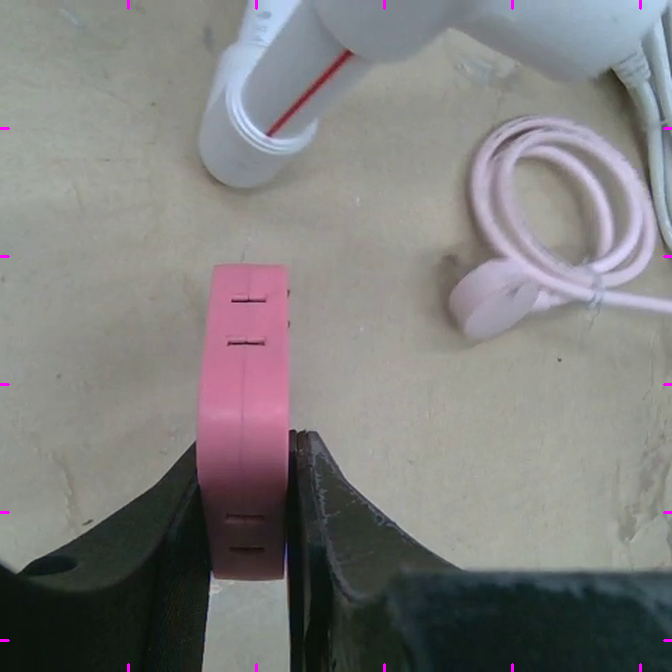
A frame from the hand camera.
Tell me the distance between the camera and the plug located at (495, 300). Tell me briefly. 0.256 metres.
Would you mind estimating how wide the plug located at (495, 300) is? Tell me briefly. About 0.035 metres, judging by the image.
